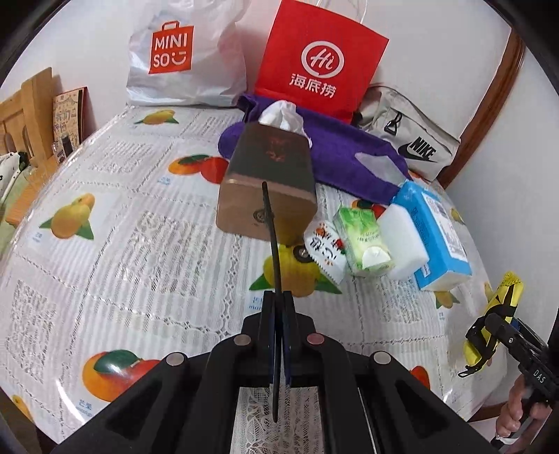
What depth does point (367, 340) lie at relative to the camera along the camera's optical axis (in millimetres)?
174

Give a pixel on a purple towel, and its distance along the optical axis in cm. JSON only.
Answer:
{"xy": [346, 154], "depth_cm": 37.1}

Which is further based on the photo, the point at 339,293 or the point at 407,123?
the point at 407,123

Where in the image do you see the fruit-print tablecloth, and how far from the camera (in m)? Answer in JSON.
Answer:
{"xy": [140, 227], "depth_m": 0.173}

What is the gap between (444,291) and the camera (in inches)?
9.69

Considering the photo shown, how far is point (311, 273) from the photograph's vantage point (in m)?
0.20

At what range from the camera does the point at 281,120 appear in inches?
11.26

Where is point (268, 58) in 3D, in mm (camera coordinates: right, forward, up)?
(-15, 310, 365)

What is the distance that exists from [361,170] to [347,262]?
146 millimetres

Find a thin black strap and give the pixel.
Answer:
(271, 238)

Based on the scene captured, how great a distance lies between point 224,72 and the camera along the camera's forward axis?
0.948 ft

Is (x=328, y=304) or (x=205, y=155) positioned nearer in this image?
(x=328, y=304)

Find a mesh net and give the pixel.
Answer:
[377, 164]

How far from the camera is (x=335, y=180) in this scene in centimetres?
28.0

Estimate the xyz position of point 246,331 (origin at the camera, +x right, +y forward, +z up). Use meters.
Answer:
(-0.013, 0.089, -0.040)

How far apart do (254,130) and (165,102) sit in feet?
0.88

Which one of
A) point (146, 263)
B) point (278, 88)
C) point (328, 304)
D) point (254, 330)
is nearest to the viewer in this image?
point (254, 330)

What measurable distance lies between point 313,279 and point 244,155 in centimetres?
12.9

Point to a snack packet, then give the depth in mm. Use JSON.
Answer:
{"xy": [325, 251], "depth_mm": 213}

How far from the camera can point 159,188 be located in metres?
0.21

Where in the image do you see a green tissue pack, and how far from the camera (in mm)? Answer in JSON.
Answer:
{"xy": [363, 241], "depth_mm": 206}

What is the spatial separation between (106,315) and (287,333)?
14.3 centimetres

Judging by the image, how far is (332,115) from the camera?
404 millimetres
